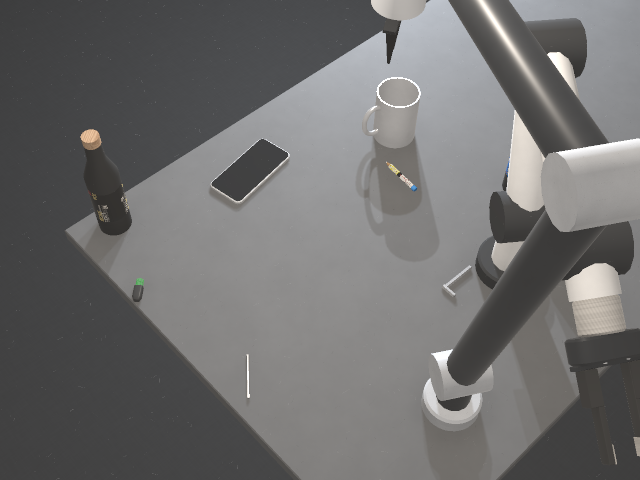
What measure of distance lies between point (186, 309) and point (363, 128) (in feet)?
1.63

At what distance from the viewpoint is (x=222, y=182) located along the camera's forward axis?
161.2 cm

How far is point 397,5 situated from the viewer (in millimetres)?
1201

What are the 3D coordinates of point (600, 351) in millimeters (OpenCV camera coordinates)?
(353, 140, 1059)

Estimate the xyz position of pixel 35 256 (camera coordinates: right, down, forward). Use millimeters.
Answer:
(-893, 52, 2643)

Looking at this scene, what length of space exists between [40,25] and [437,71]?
206.4 cm

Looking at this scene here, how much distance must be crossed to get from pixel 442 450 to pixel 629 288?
0.47 meters

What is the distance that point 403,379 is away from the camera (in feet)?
4.51

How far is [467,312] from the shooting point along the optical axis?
4.772 ft

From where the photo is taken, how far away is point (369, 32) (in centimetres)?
330.4

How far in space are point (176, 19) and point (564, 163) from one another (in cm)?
285.5

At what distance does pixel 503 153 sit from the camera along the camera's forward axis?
66.03 inches

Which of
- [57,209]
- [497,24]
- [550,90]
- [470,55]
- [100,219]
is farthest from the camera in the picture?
[57,209]

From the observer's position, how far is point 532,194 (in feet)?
4.35

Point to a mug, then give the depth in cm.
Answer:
(394,119), 161.7 cm

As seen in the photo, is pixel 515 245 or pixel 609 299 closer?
pixel 609 299

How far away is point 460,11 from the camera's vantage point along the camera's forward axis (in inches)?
36.37

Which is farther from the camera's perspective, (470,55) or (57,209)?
(57,209)

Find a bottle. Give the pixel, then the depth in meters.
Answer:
[105,187], 1.437 meters
